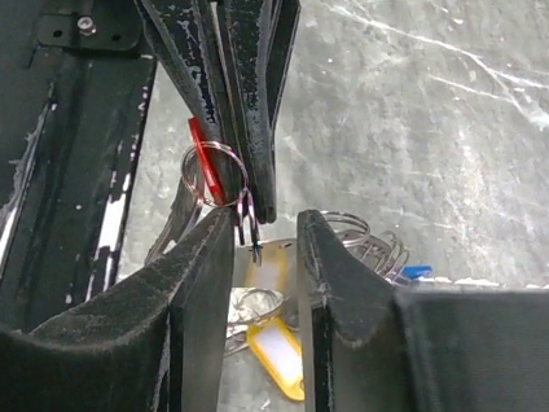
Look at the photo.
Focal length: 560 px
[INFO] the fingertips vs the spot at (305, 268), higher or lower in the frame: higher
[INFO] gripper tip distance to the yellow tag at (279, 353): 17 cm
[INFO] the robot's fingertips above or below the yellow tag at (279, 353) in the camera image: above
